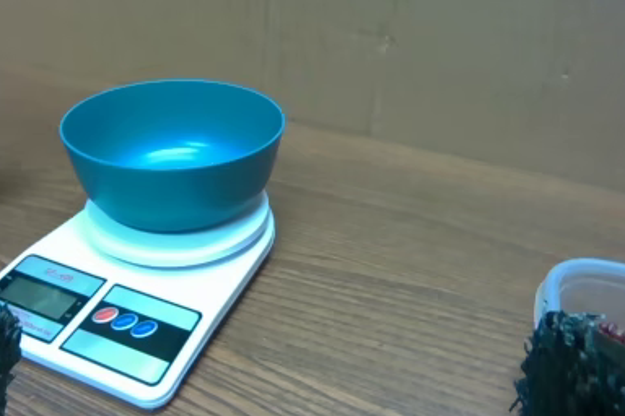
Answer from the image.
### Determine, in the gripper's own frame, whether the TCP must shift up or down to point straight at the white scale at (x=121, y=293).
You'd move down.

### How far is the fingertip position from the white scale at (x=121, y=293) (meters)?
approx 0.27 m

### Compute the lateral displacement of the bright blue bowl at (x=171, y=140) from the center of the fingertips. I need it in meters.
Close to 0.10 m left.

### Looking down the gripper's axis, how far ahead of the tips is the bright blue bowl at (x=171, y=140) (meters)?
0.36 m more.

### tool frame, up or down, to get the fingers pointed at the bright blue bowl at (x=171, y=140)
It's down.

